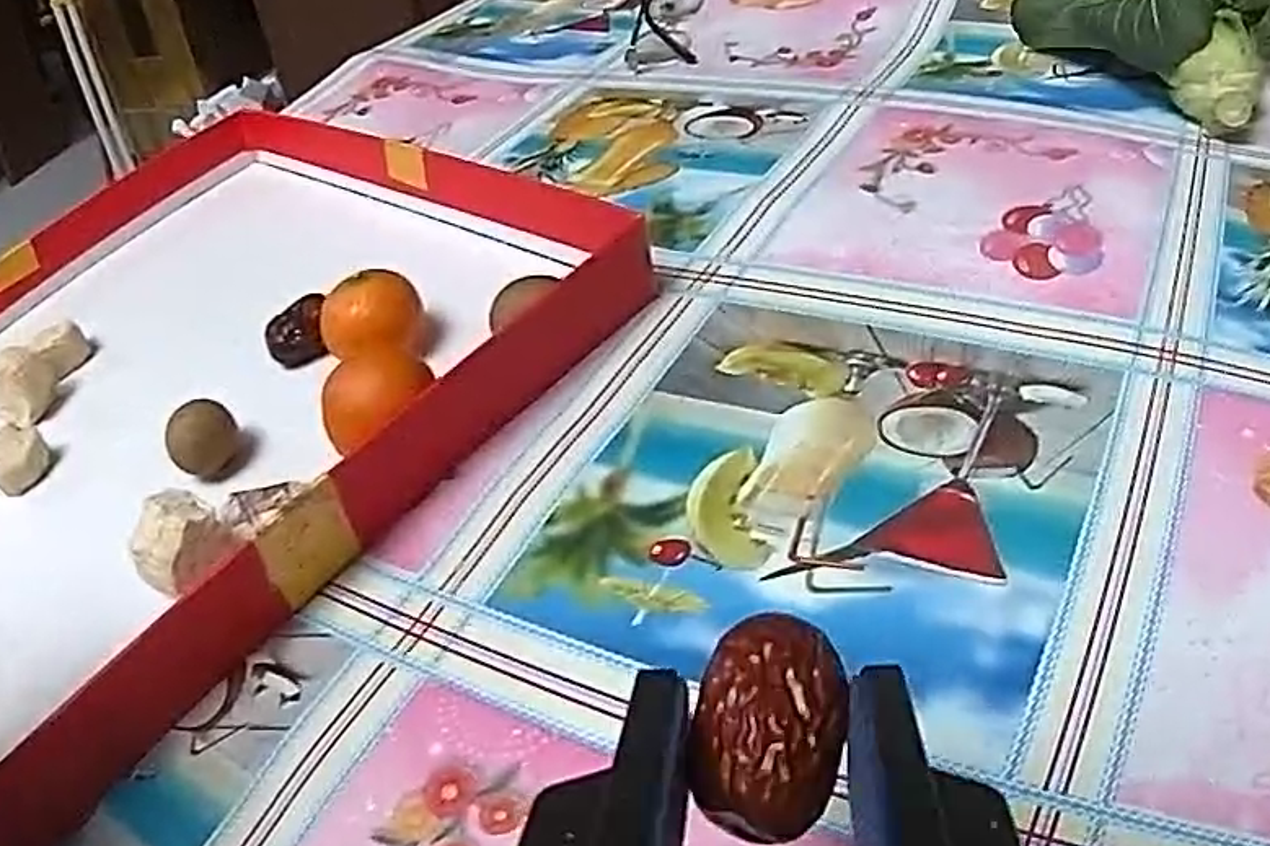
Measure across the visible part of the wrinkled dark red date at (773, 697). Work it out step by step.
Physical size ~ 2.6 cm
Edges: (750, 839), (787, 617)
Apparent size = sqrt((787 - 750)**2 + (839 - 617)**2) = 225 px
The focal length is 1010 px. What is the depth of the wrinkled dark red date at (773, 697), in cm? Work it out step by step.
Distance from the camera = focal length * physical size / apparent size = 1010 * 2.6 / 225 = 11.7 cm
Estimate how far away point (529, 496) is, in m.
0.24
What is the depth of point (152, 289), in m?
0.33
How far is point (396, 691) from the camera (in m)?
0.20
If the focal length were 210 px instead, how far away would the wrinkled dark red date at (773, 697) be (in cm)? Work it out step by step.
Distance from the camera = focal length * physical size / apparent size = 210 * 2.6 / 225 = 2.4 cm
